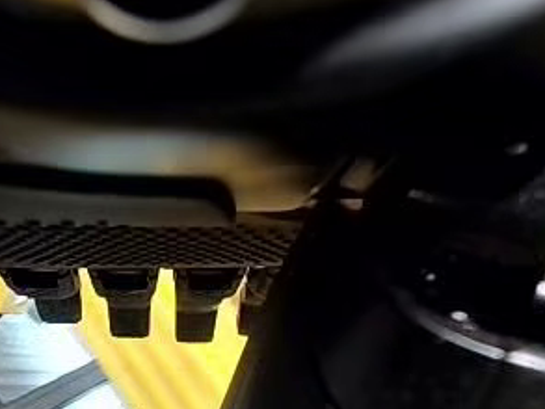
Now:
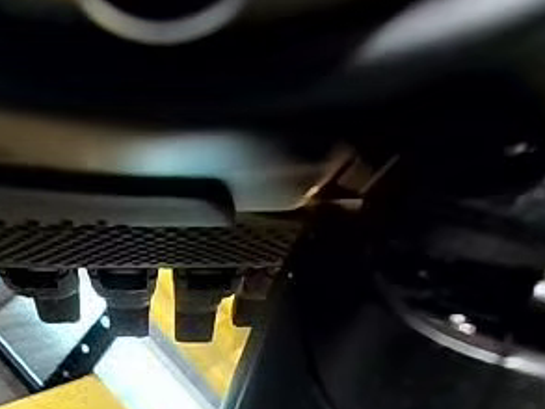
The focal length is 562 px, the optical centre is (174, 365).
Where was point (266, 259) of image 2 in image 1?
on the gripper
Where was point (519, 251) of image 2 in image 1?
on the gripper
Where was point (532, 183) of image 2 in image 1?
on the gripper
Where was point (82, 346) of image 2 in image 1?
out of view
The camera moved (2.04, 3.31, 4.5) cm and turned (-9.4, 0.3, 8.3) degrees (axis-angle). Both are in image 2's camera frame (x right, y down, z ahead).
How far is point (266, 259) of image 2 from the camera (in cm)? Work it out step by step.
Match in image 1: it moves with the camera, so can't triangulate
Depth by eye ≈ 9.0 cm
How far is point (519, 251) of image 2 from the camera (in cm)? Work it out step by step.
Match in image 1: it moves with the camera, so can't triangulate
Depth by eye ≈ 6.5 cm
